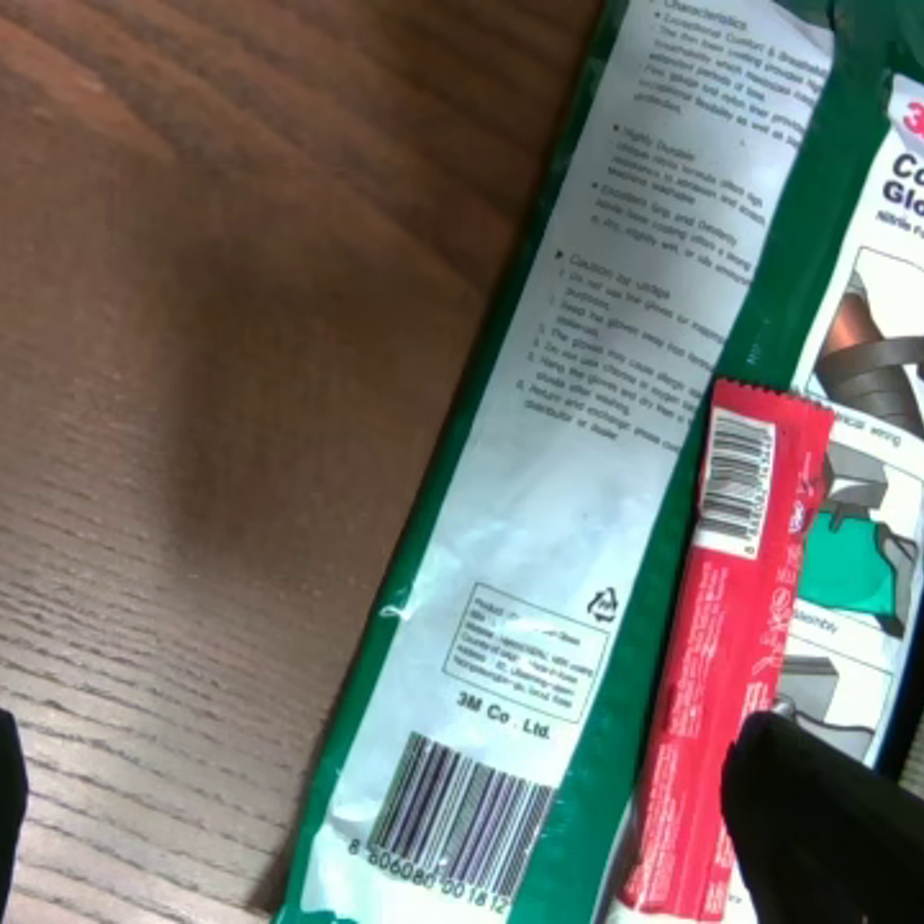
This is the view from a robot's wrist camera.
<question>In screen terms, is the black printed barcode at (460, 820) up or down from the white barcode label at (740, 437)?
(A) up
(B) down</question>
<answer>(B) down</answer>
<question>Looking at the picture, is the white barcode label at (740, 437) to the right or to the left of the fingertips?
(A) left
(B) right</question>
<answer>(B) right</answer>
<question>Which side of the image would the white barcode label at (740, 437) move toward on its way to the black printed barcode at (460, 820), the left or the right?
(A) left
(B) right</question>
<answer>(A) left</answer>
